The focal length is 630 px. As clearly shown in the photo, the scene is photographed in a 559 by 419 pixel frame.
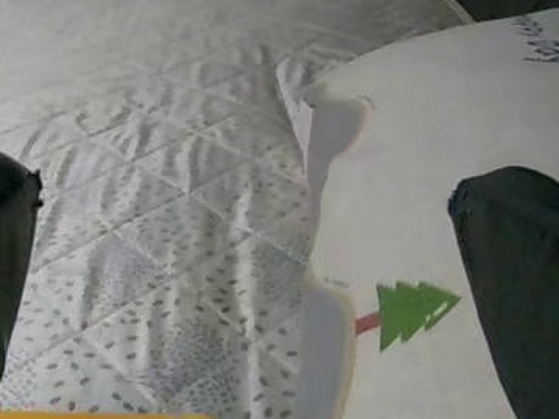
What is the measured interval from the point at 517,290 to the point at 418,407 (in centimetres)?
23.9

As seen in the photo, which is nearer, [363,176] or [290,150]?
[363,176]

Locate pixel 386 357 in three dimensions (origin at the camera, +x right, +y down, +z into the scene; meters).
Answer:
(0.053, 0.075, 0.340)

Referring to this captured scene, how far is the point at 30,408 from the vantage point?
1.483 feet

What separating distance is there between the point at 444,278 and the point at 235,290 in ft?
0.790

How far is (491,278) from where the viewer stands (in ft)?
0.324

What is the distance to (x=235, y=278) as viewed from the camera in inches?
22.32

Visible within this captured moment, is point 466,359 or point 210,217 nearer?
point 466,359

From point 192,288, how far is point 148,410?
12.4cm

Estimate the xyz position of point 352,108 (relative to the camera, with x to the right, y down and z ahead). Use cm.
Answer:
(6.1, -8.5, 54.2)

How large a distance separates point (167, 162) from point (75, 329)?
0.859ft

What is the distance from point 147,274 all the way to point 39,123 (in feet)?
1.193

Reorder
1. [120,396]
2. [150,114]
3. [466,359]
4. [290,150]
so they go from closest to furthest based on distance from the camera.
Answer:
[466,359] → [120,396] → [290,150] → [150,114]

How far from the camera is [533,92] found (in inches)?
17.81

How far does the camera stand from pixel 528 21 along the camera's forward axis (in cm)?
59.7

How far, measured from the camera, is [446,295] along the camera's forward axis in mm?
343

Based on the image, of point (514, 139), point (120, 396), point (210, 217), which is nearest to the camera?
point (514, 139)

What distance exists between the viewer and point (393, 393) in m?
0.326

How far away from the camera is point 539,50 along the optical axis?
0.517m

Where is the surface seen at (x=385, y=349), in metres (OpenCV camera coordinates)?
(0.053, 0.071, 0.344)

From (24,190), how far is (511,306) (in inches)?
2.85

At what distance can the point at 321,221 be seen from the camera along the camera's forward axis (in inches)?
18.64

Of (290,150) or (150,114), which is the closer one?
(290,150)
